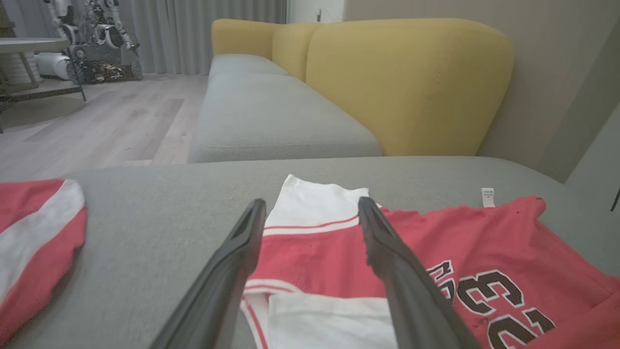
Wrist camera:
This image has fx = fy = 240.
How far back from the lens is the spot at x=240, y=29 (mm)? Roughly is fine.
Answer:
The spot at x=240, y=29 appears at a camera distance of 2387 mm.
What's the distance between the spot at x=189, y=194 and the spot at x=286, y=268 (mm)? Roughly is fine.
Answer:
A straight line from the spot at x=189, y=194 to the spot at x=286, y=268 would be 195 mm long.
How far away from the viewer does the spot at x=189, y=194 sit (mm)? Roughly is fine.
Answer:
In this image, the depth of the spot at x=189, y=194 is roughly 336 mm.
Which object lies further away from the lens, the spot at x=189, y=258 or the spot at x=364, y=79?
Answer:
Between the spot at x=189, y=258 and the spot at x=364, y=79, the greater distance from the camera belongs to the spot at x=364, y=79.
